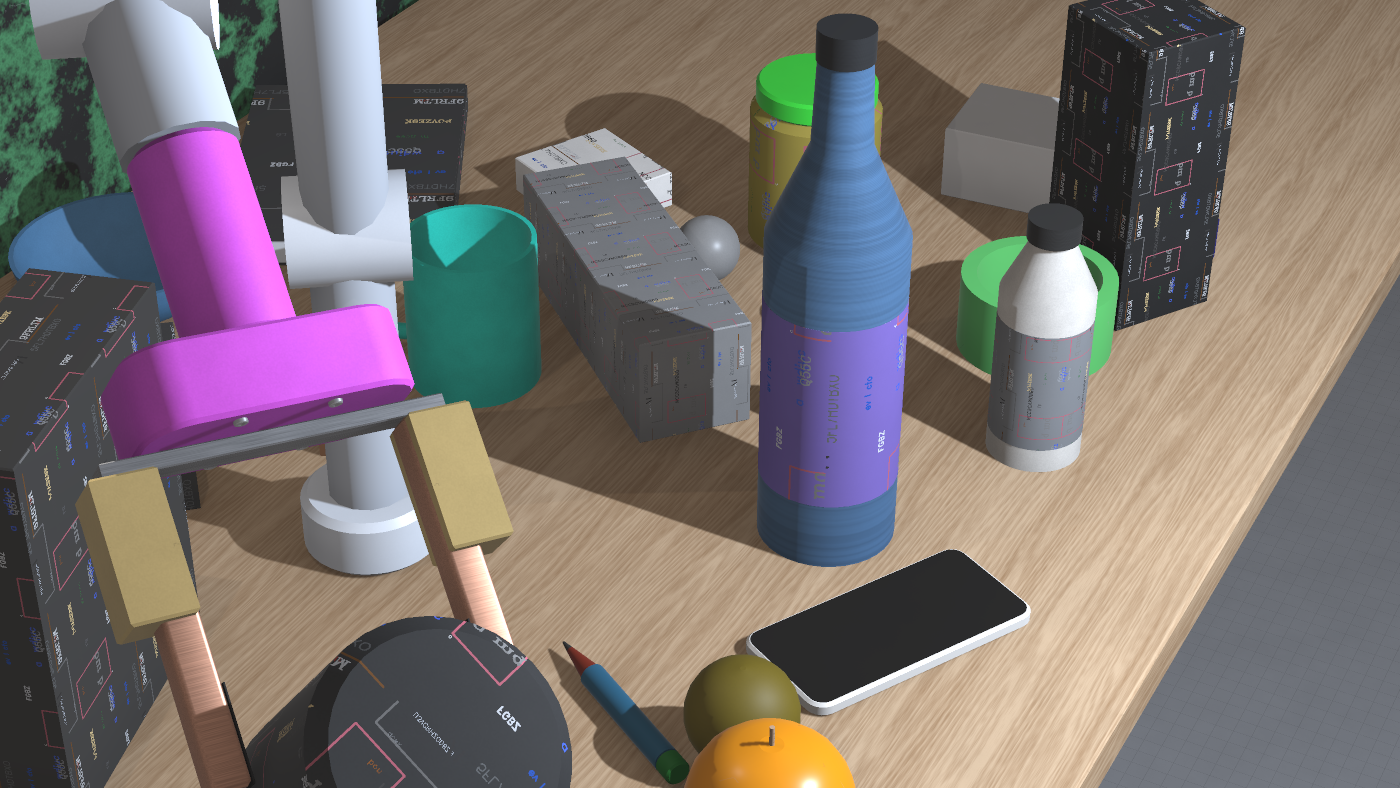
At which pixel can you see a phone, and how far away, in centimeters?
(889,630), 126.7 centimeters

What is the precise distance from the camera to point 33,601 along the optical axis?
107.7cm

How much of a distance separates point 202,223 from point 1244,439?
76.9 cm

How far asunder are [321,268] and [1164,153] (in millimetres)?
534

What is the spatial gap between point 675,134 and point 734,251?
8.33 inches

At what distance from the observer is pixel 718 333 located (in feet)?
4.585

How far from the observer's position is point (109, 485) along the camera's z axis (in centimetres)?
79.7

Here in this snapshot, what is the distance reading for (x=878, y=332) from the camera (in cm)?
124.8

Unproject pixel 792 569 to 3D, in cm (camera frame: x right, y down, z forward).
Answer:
(5.0, 9.4, 132.2)

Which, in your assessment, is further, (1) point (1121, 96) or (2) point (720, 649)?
(1) point (1121, 96)

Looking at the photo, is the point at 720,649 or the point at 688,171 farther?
the point at 688,171

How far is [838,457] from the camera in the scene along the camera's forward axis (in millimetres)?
1284

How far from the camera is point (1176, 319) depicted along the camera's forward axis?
1.535 metres

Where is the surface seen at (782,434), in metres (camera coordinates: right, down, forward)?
(0.043, 0.021, 1.289)

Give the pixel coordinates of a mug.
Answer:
[473, 310]

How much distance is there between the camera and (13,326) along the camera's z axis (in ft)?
3.712

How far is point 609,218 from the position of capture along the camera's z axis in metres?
1.499

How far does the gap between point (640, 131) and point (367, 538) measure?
1.741ft
